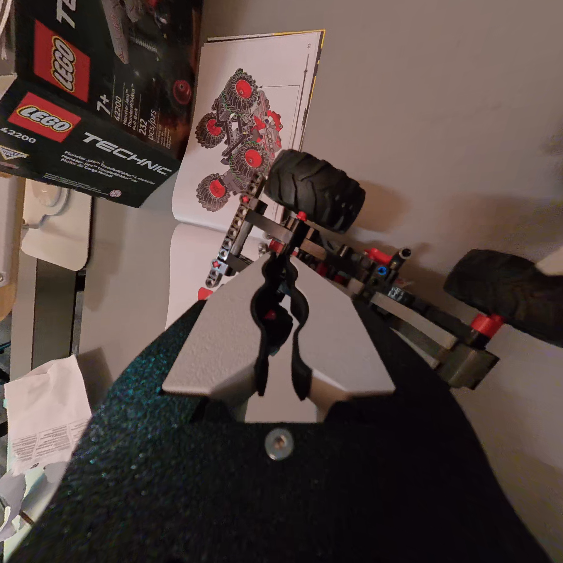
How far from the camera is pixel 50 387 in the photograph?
0.331 meters

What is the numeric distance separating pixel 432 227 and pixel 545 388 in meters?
0.148

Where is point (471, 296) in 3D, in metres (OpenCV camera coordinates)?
(0.091, 0.007, 0.113)

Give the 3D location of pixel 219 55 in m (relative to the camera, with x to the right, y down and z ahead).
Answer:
(-0.064, -0.233, 0.244)

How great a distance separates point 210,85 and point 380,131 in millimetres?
185

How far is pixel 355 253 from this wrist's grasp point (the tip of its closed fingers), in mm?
47

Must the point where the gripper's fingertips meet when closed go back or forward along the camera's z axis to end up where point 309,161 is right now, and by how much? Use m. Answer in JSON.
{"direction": "back", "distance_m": 0.037}

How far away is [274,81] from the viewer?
0.748 ft

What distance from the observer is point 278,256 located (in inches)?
5.39

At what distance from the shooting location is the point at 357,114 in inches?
8.15

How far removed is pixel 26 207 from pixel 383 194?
50.6 centimetres

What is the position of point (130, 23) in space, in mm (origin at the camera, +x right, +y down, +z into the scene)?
(-119, -203, 186)

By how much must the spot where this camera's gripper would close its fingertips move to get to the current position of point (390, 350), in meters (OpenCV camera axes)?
(0.035, 0.037, -0.077)

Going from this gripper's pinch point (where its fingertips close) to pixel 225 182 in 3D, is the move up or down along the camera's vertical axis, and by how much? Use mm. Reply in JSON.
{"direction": "up", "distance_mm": 87}

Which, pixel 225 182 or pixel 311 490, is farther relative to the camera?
pixel 225 182

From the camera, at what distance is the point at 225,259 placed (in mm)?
161

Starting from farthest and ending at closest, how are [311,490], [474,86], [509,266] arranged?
[474,86]
[509,266]
[311,490]

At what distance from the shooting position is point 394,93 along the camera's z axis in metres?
0.196

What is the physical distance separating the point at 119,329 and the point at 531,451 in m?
0.454

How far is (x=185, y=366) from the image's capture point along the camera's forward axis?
0.071m

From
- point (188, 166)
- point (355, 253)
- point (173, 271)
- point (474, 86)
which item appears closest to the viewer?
point (355, 253)

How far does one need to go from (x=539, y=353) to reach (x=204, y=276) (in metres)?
0.305

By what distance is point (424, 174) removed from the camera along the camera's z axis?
194 millimetres

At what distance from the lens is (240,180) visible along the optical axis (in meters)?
0.239

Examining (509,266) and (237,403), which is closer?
(237,403)

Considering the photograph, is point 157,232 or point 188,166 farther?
point 157,232

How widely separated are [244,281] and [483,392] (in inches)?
8.72
